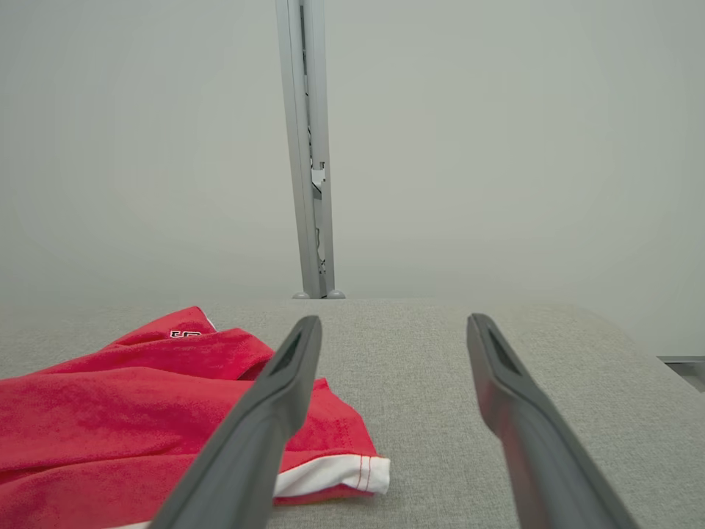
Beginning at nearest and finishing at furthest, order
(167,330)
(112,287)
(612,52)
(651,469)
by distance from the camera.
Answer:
(651,469) → (167,330) → (612,52) → (112,287)

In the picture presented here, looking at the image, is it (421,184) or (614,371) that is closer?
(614,371)

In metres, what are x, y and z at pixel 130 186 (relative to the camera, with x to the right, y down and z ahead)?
(-0.402, -0.142, 0.693)

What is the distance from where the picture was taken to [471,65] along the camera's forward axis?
586mm

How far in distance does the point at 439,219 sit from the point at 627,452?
0.507 m

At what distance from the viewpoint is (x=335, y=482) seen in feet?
0.661

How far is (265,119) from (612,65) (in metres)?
0.593

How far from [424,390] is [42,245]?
0.803 metres

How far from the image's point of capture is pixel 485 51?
22.68 inches

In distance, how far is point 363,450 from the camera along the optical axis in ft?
0.745

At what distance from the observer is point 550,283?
28.39 inches

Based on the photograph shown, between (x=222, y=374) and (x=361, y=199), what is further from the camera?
(x=361, y=199)

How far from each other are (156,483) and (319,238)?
55.6 cm

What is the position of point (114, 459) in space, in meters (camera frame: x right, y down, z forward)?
(-0.134, 0.110, 0.214)

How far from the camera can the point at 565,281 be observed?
0.715 m

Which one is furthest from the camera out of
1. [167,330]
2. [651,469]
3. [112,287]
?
[112,287]

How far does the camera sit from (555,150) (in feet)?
2.036

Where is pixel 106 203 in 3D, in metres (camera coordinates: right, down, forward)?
(-0.453, -0.112, 0.706)

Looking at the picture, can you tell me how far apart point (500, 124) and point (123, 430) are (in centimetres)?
65.1

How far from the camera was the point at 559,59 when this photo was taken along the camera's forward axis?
567 mm

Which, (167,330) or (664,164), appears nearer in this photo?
(167,330)

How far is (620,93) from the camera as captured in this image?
57.5cm

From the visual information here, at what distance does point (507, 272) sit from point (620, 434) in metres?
0.496
